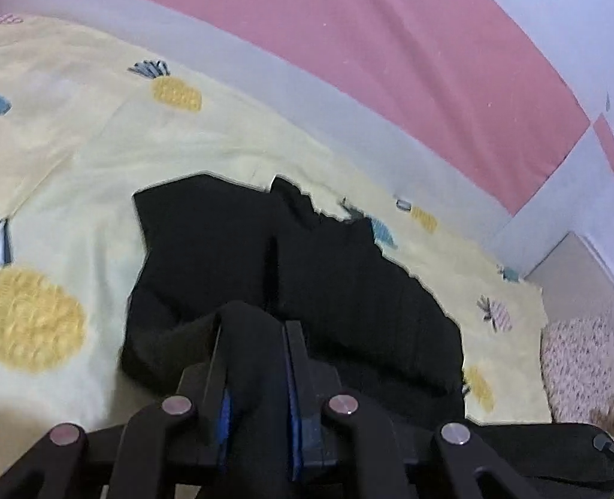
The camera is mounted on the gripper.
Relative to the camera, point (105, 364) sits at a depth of 11 inches.
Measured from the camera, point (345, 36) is 30 inches away.
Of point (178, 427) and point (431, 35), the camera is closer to point (178, 427).
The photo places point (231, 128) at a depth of 28 inches.
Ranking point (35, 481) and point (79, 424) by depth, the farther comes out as point (79, 424).
